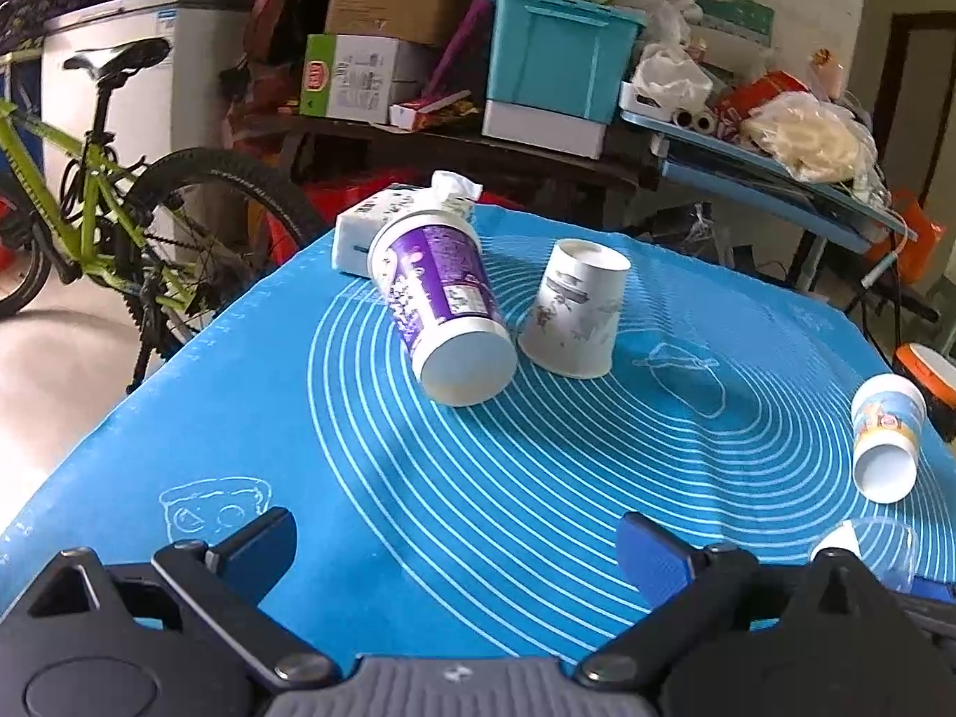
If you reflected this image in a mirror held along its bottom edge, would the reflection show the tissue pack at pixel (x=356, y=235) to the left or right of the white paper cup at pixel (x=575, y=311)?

Left.

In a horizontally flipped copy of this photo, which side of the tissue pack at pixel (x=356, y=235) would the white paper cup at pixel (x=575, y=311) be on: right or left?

Left.

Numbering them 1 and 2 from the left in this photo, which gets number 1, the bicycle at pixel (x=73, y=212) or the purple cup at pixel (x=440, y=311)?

The bicycle.

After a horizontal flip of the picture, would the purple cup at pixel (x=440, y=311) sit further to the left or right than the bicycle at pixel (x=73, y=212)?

Left.

